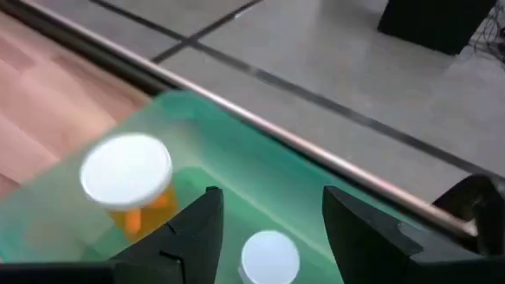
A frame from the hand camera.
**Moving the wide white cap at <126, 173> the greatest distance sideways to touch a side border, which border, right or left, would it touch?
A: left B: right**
B

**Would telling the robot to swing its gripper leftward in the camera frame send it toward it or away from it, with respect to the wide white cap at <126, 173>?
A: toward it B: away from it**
A

